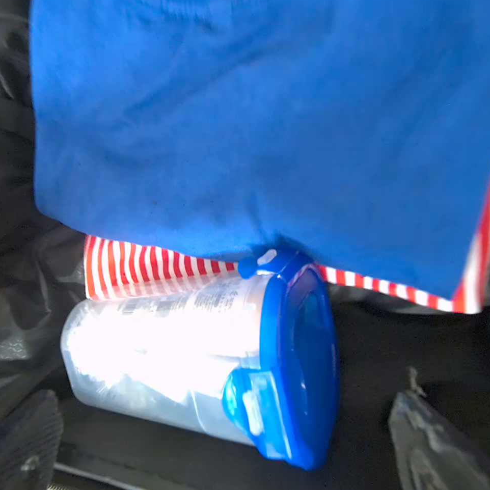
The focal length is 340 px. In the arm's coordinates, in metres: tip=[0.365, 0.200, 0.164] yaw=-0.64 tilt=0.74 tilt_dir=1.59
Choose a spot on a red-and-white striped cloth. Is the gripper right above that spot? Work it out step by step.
Red-and-white striped cloth: at (124, 265)
Spot straight below the gripper: (268, 364)
Gap right in the picture ≈ -0.115 m
Gap up in the picture ≈ 0.032 m
Picture right, in the arm's axes = (cos(yaw), sin(yaw)) = (cos(-0.64), sin(-0.64)) = (0.802, -0.597)
Picture up, in the arm's axes = (-sin(yaw), cos(yaw)) = (0.597, 0.802)
Move = gap right · picture right + gap up · picture up = -0.115 · (0.802, -0.597) + 0.032 · (0.597, 0.802) = (-0.073, 0.094) m
Goal = tip + move = (0.365, 0.200) + (-0.073, 0.094) = (0.292, 0.294) m
Distance to move = √((-0.073)² + 0.094²) = 0.119 m
Lined up (within 0.02 m)? 0.119 ≥ 0.02, so no
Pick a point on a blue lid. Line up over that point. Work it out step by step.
Blue lid: at (280, 397)
Spot straight below the gripper: (268, 364)
Gap right in the picture ≈ 0.004 m
Gap up in the picture ≈ -0.011 m
Picture right, in the arm's axes = (cos(yaw), sin(yaw)) = (cos(-0.64), sin(-0.64)) = (0.802, -0.597)
Picture up, in the arm's axes = (-sin(yaw), cos(yaw)) = (0.597, 0.802)
Move = gap right · picture right + gap up · picture up = 0.004 · (0.802, -0.597) + (-0.011) · (0.597, 0.802) = (-0.003, -0.011) m
Goal = tip + move = (0.365, 0.200) + (-0.003, -0.011) = (0.362, 0.189) m
Distance to move = √((-0.003)² + (-0.011)²) = 0.011 m
Lined up before moving (within 0.02 m)? 0.011 < 0.02, so yes
